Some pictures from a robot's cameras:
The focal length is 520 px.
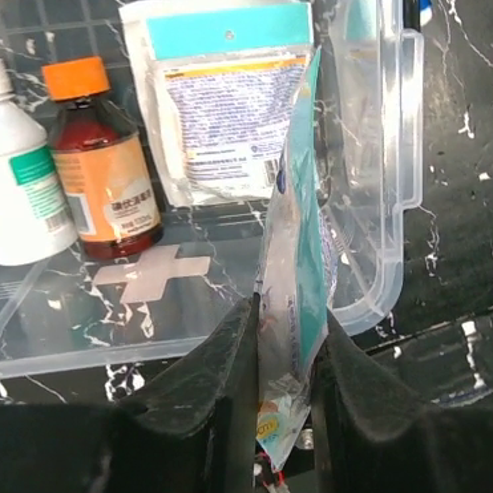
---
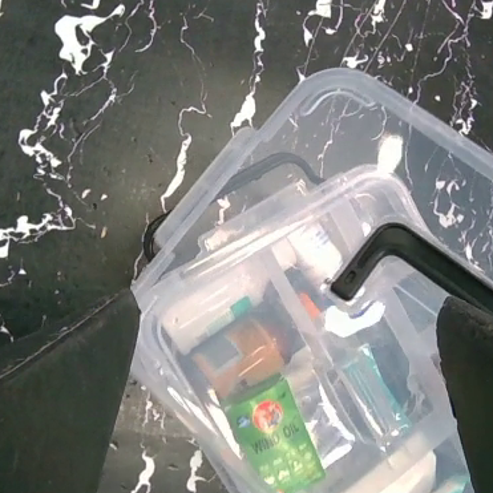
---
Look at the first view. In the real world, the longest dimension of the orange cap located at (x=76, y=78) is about 2.7 centimetres.
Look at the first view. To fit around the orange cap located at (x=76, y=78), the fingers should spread 1.6 centimetres.
